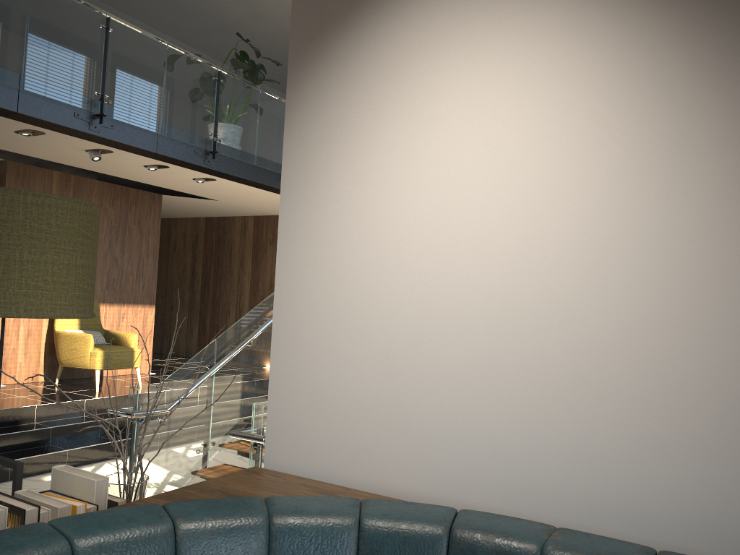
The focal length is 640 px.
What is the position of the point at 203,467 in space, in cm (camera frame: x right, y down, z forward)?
(-135, 148, 521)

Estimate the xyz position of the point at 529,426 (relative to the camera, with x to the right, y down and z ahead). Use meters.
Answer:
(0.33, 0.29, 1.32)

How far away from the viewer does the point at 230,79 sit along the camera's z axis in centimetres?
757

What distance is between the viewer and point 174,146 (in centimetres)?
694

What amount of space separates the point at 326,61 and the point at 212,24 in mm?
10262

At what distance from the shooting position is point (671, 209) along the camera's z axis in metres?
1.21

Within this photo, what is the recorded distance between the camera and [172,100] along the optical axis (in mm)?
6819

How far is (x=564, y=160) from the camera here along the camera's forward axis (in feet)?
4.32

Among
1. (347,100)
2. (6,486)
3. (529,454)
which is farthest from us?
(6,486)

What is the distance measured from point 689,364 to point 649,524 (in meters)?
0.31

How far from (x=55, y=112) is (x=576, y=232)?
569 centimetres

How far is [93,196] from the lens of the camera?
28.5 feet

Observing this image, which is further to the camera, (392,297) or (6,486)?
(6,486)

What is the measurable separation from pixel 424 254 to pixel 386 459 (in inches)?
19.1

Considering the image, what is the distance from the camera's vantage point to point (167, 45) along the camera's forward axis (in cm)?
674

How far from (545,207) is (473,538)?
669mm

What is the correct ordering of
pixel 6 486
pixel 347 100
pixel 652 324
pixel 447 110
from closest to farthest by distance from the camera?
1. pixel 652 324
2. pixel 447 110
3. pixel 347 100
4. pixel 6 486

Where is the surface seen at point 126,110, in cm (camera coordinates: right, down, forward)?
(-241, -174, 632)

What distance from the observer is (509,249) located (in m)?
1.36

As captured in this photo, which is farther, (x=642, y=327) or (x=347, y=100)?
(x=347, y=100)

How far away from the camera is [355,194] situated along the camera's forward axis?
1569mm

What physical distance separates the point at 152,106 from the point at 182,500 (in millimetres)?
6020

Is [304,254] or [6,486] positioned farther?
[6,486]
